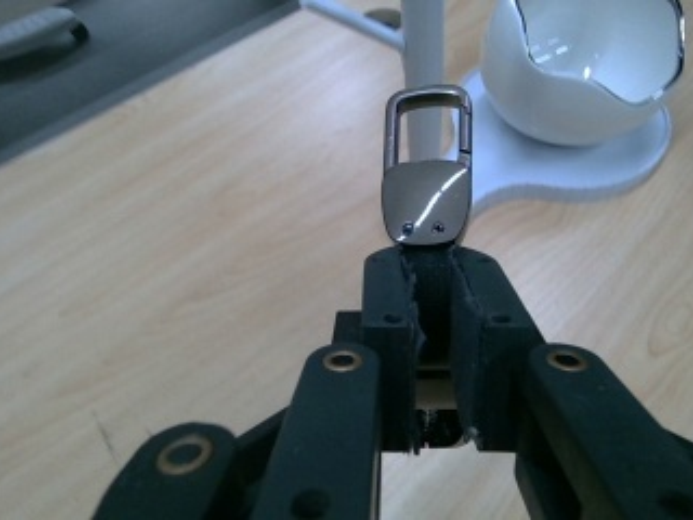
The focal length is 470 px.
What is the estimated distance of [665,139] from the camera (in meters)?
0.33

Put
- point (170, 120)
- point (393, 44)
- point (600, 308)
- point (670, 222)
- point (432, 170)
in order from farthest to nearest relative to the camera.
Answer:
point (170, 120)
point (670, 222)
point (600, 308)
point (393, 44)
point (432, 170)

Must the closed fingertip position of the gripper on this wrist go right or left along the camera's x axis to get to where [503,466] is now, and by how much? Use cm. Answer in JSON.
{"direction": "right", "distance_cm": 6.3}

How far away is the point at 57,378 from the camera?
0.977 feet

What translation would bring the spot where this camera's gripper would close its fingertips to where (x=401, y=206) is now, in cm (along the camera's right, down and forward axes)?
(-0.4, -2.0, 0.9)

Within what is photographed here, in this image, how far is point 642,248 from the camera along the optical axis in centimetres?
29.8

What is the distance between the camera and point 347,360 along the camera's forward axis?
0.07 metres

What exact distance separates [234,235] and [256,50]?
236 millimetres

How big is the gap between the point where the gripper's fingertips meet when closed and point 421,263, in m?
0.006

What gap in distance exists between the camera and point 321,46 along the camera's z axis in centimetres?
47.0

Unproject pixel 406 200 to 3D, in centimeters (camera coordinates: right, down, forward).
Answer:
(1.6, -1.5, 12.0)

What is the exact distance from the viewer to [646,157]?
1.063ft

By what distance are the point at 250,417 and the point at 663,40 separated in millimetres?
365

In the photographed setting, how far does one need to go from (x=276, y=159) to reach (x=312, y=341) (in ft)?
0.55

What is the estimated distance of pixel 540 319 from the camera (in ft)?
0.92

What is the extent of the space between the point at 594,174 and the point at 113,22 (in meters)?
1.95

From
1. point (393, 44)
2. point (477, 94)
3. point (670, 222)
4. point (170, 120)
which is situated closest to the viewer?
point (393, 44)

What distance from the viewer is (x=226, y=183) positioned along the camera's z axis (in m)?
0.38

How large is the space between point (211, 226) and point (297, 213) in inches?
2.54

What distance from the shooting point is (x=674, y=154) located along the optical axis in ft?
1.11

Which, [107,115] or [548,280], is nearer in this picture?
[548,280]

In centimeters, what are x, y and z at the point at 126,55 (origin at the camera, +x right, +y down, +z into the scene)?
(-74.2, -69.4, 162.7)

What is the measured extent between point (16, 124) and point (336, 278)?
5.185ft

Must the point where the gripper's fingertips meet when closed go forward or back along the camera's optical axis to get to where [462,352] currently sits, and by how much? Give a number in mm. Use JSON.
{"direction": "back", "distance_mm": 22}

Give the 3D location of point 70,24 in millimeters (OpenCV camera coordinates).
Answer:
(-949, -811, 1666)

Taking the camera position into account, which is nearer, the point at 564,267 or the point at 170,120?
the point at 564,267

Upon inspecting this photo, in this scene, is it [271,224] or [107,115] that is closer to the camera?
[271,224]
